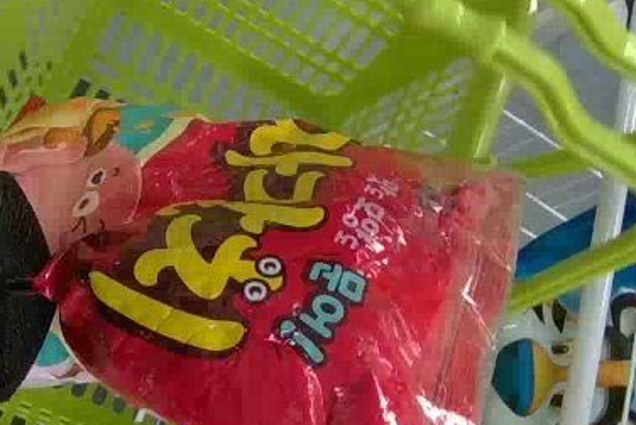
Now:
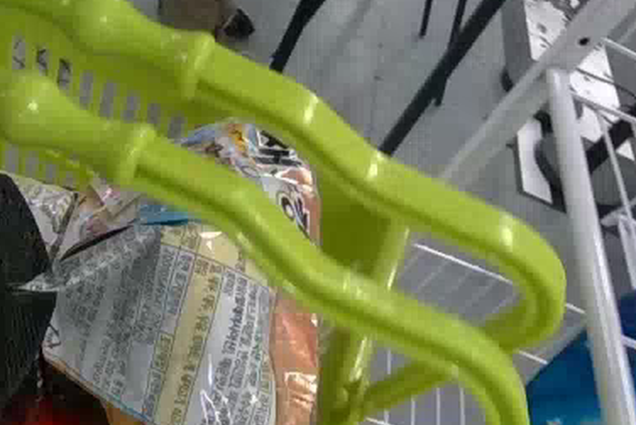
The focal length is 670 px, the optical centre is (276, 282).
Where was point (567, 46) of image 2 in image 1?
out of view
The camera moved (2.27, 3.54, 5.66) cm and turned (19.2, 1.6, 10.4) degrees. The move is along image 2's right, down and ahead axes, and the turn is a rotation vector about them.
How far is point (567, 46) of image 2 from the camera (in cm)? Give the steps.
In image 1: out of view, so can't triangulate
Depth by eye: about 35.9 cm
